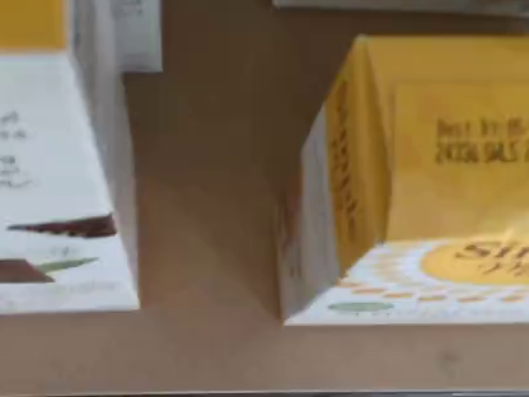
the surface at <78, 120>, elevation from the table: 177 millimeters
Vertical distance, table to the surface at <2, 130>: 178 millimeters
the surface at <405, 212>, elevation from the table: 136 millimeters
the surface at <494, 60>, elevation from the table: 137 millimeters
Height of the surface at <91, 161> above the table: 160 millimeters
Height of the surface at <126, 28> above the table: 36 millimeters
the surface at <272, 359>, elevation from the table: 0 millimeters
